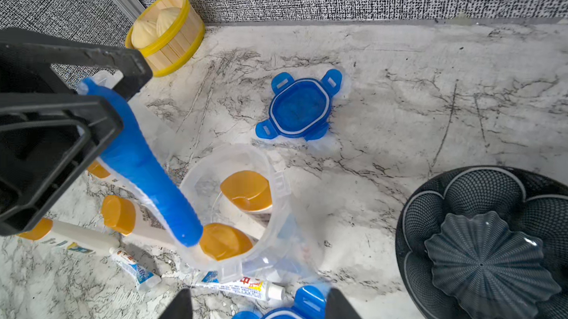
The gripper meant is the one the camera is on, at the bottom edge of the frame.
[request] left or right of the gripper, the blue lid seen at (301, 103)? Reply in plain English.
[reply] In this image, the blue lid seen at (301, 103) sits on the gripper's right.
[request] left or right of the gripper, the tube seen at (145, 279)? Reply in plain English.
[reply] In this image, the tube seen at (145, 279) sits on the gripper's left.
[request] left or right of the gripper, the dark flower-shaped dish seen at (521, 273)? Reply in plain English.
[reply] In this image, the dark flower-shaped dish sits on the gripper's right.
[request] From the tips of the fingers, how far forward along the approach axis is the dark flower-shaped dish? Reply in plain English.
[reply] Counting only the direction the gripper points, the dark flower-shaped dish is ahead of the jaw tips by 2.7 inches.
[request] Teleop check — nudging the hand 4 inches forward, would it still be short of the tube seen at (145, 279)?
[reply] yes
